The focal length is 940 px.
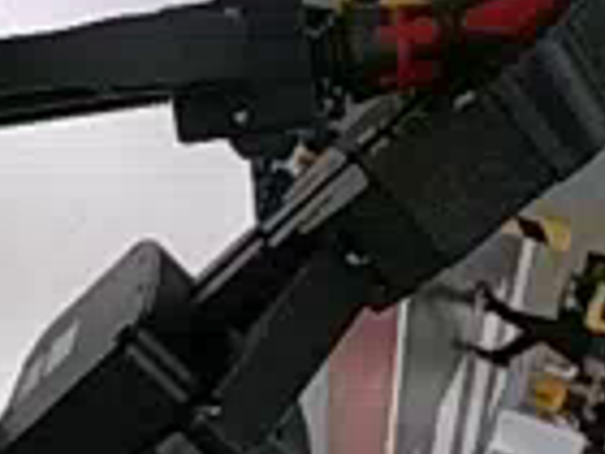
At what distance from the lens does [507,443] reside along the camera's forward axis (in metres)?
9.933

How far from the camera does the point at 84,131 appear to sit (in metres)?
0.571

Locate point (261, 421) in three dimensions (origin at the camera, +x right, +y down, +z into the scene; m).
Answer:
(-0.009, 0.042, 0.198)

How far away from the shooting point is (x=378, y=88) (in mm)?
219

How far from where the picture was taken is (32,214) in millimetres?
546

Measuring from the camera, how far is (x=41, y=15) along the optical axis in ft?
1.673

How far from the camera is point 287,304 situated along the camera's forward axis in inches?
8.05

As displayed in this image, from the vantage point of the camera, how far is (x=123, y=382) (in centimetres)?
19.4

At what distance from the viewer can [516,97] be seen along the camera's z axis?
0.196 meters

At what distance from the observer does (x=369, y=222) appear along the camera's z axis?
0.207 metres

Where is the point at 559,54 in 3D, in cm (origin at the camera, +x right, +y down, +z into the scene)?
(5.2, -3.5, 19.5)
